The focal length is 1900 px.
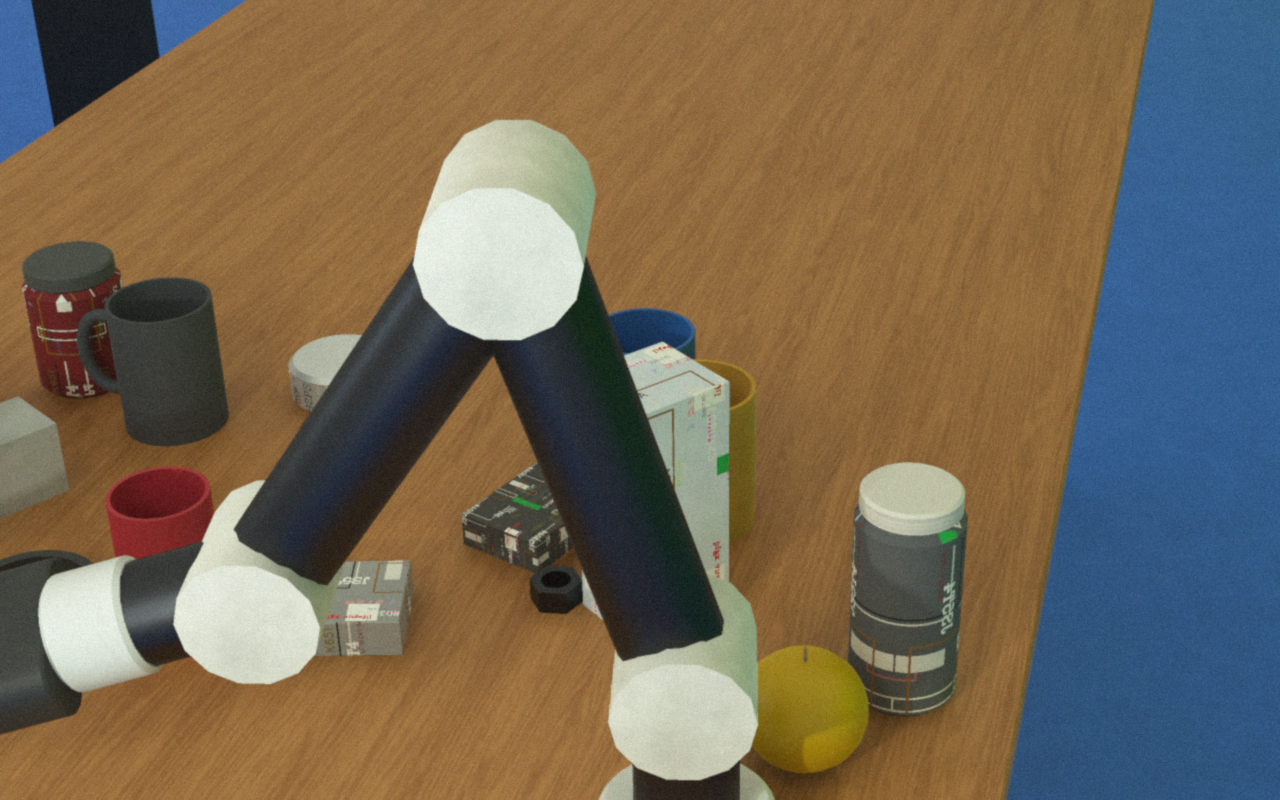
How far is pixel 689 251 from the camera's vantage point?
1.796 meters

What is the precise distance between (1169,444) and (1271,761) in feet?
2.586

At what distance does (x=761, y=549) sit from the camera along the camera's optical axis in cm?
135.6

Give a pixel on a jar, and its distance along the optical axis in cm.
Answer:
[61, 309], 152.3 cm

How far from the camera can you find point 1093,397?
3243 millimetres

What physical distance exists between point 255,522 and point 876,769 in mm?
408

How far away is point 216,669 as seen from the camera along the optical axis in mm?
1017

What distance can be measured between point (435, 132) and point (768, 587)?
92.4 cm

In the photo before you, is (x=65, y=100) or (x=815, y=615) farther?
(x=65, y=100)

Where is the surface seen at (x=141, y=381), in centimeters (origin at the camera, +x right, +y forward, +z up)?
(-38.6, 147.3, 1.4)

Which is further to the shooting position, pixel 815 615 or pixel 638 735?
pixel 815 615

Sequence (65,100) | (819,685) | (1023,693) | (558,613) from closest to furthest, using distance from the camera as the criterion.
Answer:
(819,685) → (1023,693) → (558,613) → (65,100)

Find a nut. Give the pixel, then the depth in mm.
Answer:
[556, 589], 1289 mm

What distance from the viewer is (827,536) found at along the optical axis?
4.492 ft

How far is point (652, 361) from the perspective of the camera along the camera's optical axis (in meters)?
1.224

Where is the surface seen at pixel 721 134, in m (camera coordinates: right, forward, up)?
(0.088, 2.054, 0.286)

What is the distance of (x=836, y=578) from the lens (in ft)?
4.341

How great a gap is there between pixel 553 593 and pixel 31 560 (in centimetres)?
36.8

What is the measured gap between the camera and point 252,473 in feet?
4.795
